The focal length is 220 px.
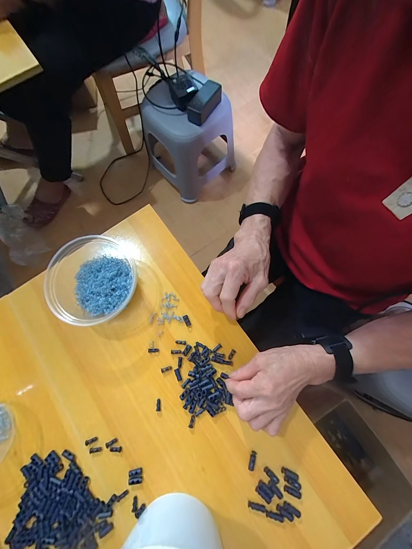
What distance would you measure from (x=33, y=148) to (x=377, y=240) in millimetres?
1427

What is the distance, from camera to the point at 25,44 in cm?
56.2

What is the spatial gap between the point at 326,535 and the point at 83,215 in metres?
1.151

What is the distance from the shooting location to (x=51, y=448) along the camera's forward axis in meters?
0.329

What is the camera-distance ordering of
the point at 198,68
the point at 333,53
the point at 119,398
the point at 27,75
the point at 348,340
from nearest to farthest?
the point at 333,53, the point at 348,340, the point at 119,398, the point at 27,75, the point at 198,68

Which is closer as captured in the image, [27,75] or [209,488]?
[209,488]

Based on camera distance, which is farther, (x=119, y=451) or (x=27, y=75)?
(x=27, y=75)

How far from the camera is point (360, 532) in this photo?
300 mm

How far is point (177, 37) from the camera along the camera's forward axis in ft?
2.387

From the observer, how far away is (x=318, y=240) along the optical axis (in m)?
0.357

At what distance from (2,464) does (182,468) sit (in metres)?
0.267

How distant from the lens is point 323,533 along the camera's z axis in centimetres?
30.0

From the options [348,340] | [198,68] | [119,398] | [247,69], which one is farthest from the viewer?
[247,69]

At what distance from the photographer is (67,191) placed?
3.203 feet

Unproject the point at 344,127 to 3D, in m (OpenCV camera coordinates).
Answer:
(0.137, -0.146, 0.220)

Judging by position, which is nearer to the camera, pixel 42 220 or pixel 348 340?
pixel 348 340

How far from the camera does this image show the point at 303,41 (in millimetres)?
224

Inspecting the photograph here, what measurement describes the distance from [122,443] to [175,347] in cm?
15.7

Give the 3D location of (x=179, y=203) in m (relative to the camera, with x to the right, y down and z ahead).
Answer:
(-0.119, -0.323, 1.005)

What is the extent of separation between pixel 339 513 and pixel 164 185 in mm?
1089

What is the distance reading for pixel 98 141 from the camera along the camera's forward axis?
109.2 centimetres

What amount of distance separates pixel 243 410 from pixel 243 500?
0.142 m

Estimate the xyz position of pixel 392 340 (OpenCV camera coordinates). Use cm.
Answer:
(23.9, 8.4, 28.3)
